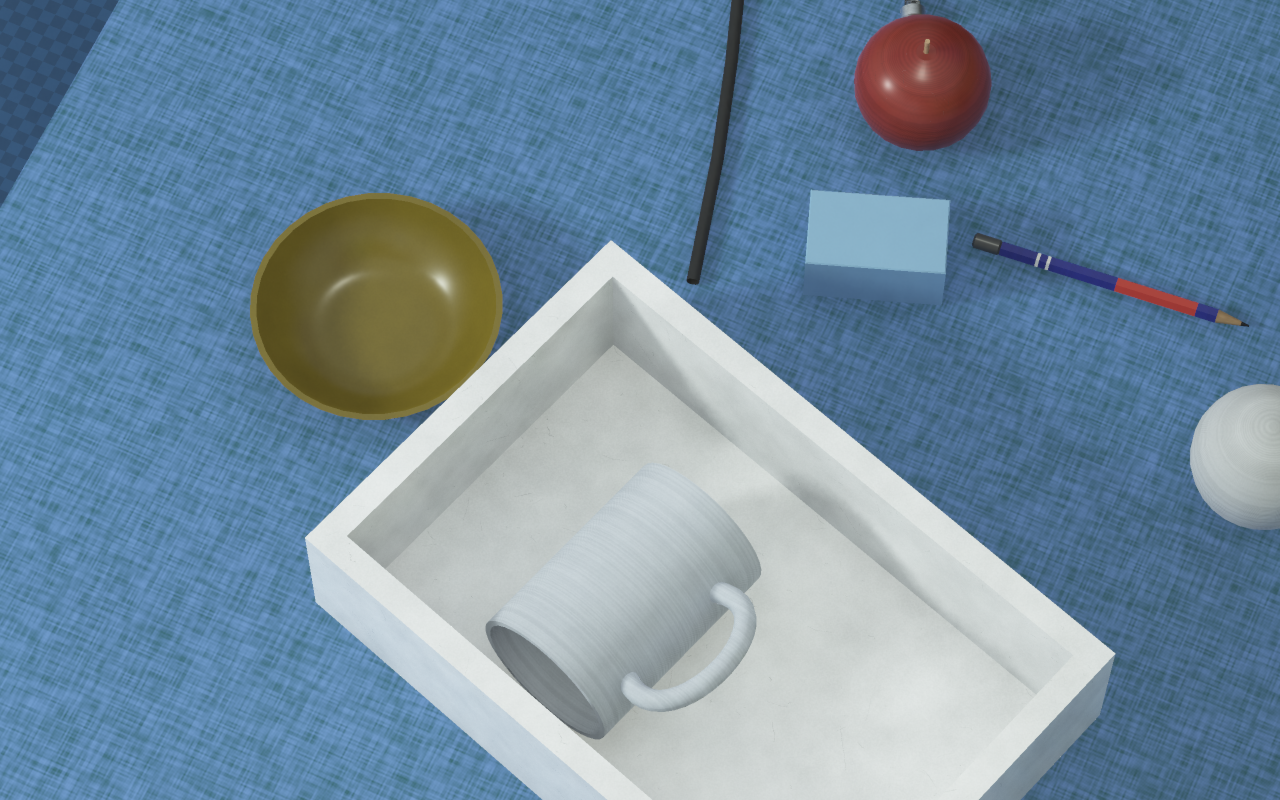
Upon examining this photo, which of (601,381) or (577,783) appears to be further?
(601,381)

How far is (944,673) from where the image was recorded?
2085mm

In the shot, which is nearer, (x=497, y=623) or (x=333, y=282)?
(x=497, y=623)

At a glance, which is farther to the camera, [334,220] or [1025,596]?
[334,220]

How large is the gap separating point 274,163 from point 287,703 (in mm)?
276

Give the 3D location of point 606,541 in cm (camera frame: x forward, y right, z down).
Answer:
(203.7, -1.5, 6.3)

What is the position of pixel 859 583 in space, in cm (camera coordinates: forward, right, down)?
(210.3, 10.0, 8.4)

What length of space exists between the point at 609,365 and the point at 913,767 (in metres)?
0.242

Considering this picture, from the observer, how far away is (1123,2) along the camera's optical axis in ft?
7.333

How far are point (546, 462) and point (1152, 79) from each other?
0.355 m

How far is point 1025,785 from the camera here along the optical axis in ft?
6.723

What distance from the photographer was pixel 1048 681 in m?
2.057

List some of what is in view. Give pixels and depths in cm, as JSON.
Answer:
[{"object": "bowl", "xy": [376, 306], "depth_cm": 216.1}, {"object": "block", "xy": [876, 247], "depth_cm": 214.1}]

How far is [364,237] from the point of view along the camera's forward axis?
7.102 ft

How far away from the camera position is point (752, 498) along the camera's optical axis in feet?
6.959

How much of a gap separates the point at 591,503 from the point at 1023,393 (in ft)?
0.687

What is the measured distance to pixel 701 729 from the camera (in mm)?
2073

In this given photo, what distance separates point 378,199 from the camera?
7.067ft
